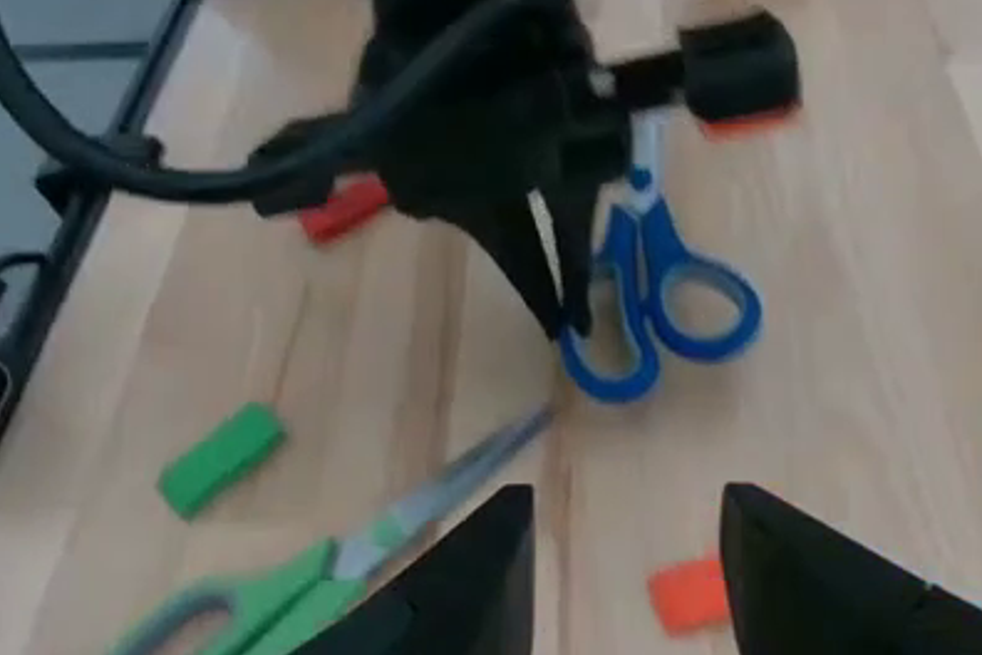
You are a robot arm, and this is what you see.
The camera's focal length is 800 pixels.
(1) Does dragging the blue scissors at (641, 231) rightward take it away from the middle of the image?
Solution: Yes.
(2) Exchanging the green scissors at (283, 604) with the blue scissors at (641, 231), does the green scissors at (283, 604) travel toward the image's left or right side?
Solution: Right.
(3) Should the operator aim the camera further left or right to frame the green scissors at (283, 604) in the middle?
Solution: Left.
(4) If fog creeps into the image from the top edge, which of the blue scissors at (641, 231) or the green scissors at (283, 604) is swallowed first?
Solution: The blue scissors.
